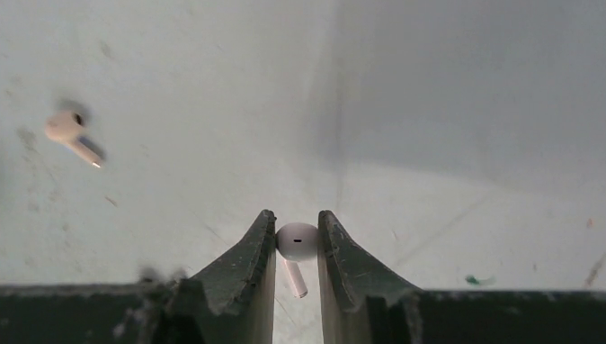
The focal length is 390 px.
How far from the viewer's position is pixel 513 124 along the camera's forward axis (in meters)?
0.157

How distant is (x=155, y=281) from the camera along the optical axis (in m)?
0.213

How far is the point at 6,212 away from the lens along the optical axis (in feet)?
0.725

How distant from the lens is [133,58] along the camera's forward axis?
0.588ft

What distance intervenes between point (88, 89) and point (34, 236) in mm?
99

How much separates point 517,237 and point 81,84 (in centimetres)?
21.6

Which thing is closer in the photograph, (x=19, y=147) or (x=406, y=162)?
(x=406, y=162)

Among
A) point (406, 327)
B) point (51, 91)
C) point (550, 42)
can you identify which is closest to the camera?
point (406, 327)

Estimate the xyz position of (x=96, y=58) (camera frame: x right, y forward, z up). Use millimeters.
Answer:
(-99, 183, 54)

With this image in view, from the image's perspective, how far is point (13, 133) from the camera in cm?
20.4

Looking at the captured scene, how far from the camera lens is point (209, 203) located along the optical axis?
0.194 meters

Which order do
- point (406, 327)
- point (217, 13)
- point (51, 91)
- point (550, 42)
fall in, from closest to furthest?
point (406, 327), point (550, 42), point (217, 13), point (51, 91)

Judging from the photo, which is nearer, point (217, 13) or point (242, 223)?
point (217, 13)

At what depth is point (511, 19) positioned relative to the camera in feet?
0.480

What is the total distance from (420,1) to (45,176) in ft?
0.678

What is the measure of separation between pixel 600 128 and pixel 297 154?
0.402 ft

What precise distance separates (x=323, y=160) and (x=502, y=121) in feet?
0.249

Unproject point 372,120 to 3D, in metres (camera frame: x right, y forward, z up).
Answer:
(0.030, 0.167, 0.022)

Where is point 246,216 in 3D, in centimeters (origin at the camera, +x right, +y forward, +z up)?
(-2.8, 19.2, -2.2)

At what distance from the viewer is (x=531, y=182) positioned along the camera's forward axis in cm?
16.2

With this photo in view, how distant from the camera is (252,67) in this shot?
170 millimetres

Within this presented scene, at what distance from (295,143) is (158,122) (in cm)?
6.8
